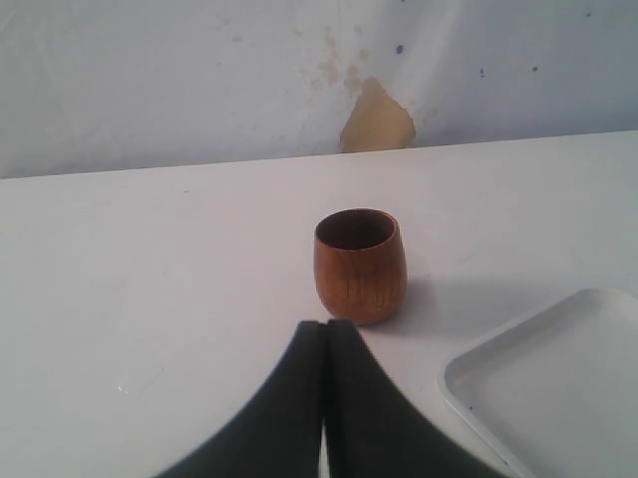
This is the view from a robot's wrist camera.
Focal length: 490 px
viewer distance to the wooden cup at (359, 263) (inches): 14.1
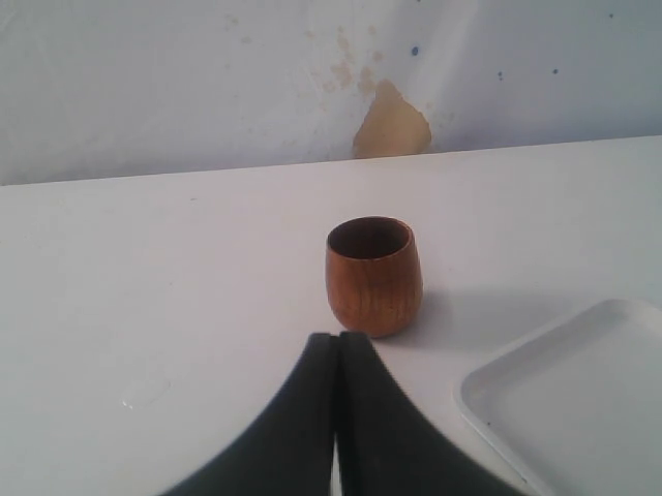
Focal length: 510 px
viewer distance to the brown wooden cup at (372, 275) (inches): 14.1
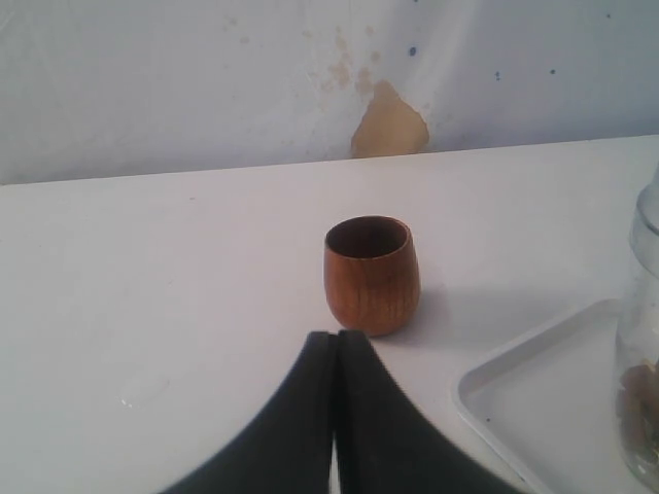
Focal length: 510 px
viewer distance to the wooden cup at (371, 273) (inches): 14.1
